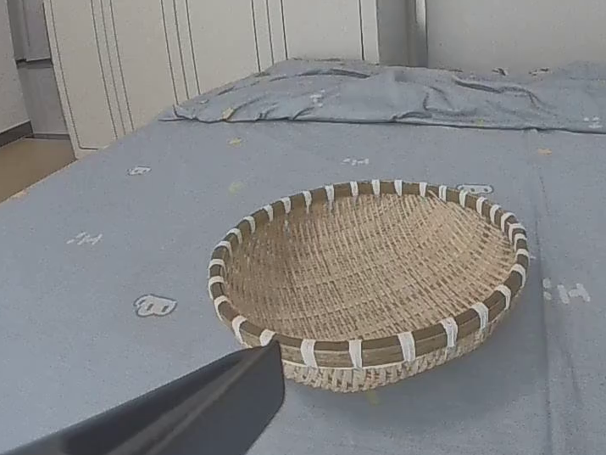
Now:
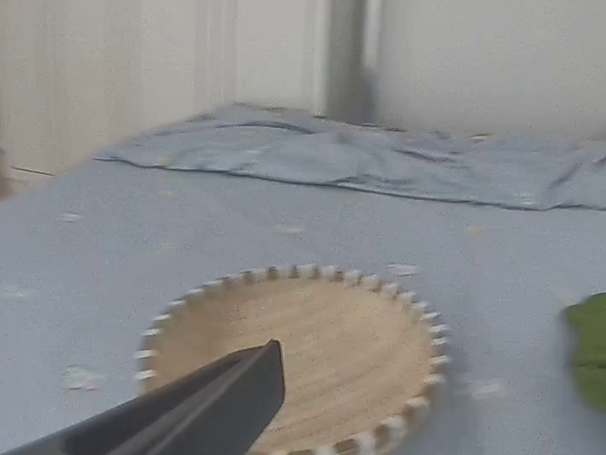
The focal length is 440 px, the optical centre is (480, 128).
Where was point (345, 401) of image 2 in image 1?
[424, 309]
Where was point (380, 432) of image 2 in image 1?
[465, 318]
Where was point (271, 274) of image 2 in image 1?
[341, 191]
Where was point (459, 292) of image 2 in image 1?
[533, 206]
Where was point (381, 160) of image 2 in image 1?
[443, 94]
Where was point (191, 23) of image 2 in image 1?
out of view
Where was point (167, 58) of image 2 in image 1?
[221, 23]
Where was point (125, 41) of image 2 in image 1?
[178, 12]
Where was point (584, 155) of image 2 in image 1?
out of view
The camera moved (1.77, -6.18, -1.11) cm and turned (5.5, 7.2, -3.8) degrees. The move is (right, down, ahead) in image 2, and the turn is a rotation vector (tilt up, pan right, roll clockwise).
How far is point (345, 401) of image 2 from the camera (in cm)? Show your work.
Same point in image 1: (424, 309)
Lens distortion: too large to triangulate
Estimated depth ≈ 36.5 cm
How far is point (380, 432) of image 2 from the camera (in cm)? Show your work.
Same point in image 1: (465, 318)
Lens distortion: too large to triangulate
Estimated depth ≈ 25.5 cm
